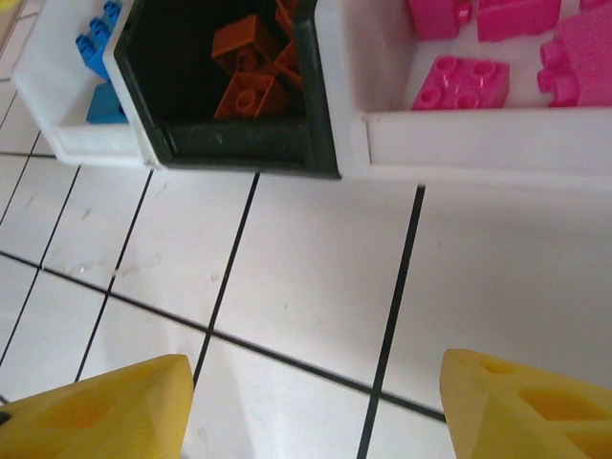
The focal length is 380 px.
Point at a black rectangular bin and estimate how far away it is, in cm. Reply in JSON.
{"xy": [175, 81], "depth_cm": 21.8}
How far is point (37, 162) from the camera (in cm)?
37.2
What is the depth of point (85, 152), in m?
0.267
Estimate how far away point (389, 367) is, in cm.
16.2
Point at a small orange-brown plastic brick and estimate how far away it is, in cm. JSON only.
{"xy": [253, 95], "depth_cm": 21.3}
